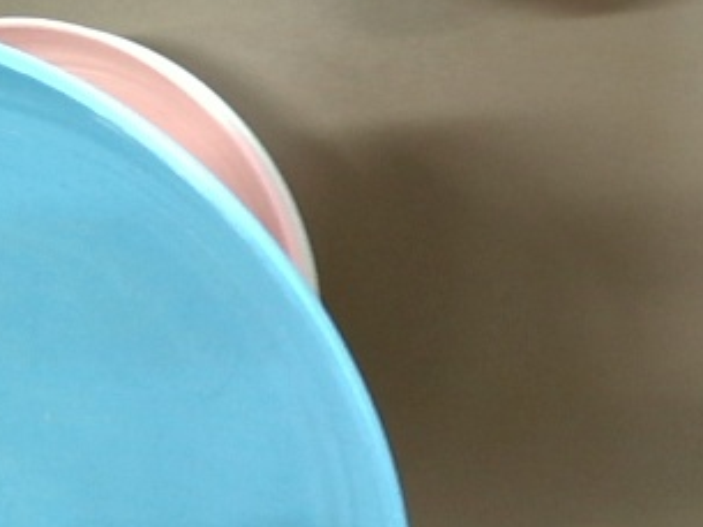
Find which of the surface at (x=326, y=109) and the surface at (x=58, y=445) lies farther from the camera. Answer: the surface at (x=326, y=109)
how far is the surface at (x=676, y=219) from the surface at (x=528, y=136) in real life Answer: 58 mm
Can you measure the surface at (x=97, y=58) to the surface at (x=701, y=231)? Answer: 216 mm
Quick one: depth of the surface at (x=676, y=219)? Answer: 295 mm
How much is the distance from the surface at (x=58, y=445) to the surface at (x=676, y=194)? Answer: 209 mm
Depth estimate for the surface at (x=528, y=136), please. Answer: 306 mm
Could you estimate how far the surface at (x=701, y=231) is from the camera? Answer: 293 mm
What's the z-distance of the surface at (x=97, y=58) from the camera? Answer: 322 mm
